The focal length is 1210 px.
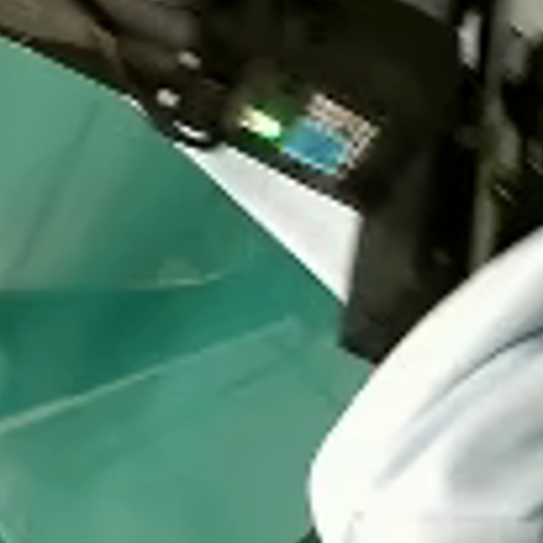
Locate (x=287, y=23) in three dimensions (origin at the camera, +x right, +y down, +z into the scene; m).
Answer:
(0.004, -0.060, 0.302)

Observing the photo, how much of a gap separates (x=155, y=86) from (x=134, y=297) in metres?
0.21

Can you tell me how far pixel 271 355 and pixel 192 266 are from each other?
5.3 centimetres

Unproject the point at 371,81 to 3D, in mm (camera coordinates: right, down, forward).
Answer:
(25, -48, 309)

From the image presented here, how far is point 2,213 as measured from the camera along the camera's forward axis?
1.858 ft

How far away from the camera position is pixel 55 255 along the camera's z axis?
54.4 centimetres

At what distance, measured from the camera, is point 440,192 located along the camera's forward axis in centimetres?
31.6

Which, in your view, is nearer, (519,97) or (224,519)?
(519,97)

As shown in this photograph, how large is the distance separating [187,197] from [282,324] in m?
0.07

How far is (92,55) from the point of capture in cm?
30.9

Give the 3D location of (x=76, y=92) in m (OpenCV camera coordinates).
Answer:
(-0.083, -0.076, 0.527)

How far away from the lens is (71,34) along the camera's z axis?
1.003ft

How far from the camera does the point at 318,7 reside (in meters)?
0.30

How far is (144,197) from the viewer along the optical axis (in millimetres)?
503

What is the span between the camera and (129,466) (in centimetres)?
52.0

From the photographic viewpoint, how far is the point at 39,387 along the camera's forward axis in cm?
55.7

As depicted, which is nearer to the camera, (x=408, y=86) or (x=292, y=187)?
(x=408, y=86)

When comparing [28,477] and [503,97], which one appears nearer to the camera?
[503,97]

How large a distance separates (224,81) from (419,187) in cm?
5.7

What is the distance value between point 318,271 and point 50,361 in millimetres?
166

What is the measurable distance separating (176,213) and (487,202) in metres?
0.20
